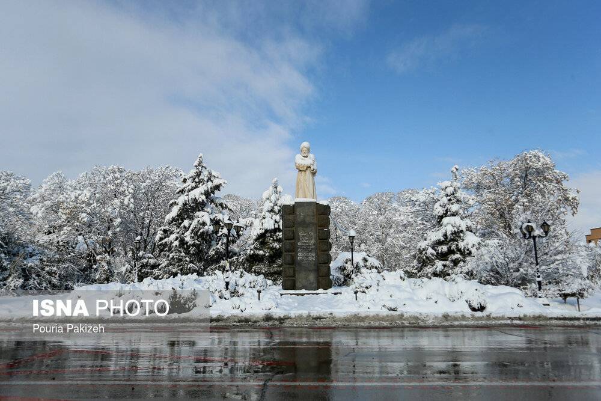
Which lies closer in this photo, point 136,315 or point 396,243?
point 136,315

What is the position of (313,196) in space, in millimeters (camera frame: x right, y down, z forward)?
(702, -229, 20312)

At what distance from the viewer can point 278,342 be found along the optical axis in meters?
9.33

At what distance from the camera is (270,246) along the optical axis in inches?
1089

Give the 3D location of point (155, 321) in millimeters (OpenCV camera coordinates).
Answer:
(-5373, 4494, 13836)

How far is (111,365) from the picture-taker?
6891mm

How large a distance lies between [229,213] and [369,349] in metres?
29.3

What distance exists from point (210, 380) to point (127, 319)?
964 centimetres

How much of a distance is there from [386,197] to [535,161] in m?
25.9

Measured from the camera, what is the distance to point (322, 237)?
776 inches

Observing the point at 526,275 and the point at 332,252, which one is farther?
the point at 332,252

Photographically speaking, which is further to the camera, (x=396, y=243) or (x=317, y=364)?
(x=396, y=243)

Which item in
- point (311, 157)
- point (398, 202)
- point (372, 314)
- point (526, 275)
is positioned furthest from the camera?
point (398, 202)

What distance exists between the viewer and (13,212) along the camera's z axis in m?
24.2

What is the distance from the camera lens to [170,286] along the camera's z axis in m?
16.2

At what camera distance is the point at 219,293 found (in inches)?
653

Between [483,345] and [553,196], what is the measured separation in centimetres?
2636

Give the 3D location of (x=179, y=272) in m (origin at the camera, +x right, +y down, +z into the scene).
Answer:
(-9.49, 5.63, 29.44)

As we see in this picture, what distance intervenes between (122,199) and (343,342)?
111ft

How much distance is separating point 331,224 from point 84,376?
2029 inches

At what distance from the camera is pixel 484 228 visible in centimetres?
3512

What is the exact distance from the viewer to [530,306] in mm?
13883

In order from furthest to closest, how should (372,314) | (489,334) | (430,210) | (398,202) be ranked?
(398,202) → (430,210) → (372,314) → (489,334)
